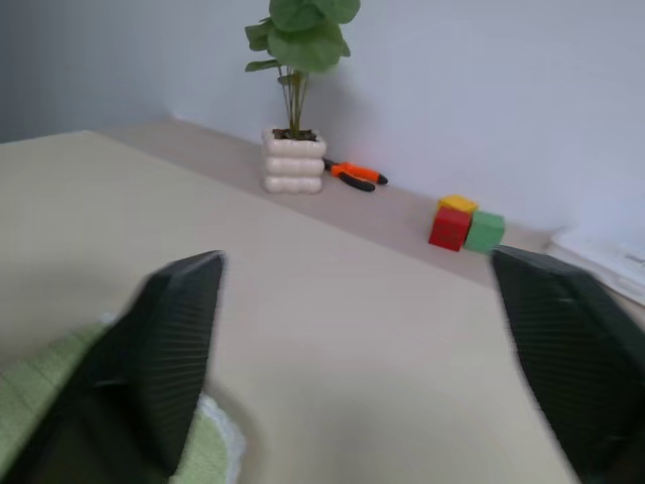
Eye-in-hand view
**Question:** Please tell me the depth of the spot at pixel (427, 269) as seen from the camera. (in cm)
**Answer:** 43.2 cm.

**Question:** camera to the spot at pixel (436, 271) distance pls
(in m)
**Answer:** 0.429 m.

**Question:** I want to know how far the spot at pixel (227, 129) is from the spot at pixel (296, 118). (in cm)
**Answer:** 25.4 cm.

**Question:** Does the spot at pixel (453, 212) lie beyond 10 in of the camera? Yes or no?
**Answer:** Yes.

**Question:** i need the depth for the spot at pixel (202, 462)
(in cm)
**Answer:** 21.6 cm.

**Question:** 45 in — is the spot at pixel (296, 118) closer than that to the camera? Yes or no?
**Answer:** Yes.

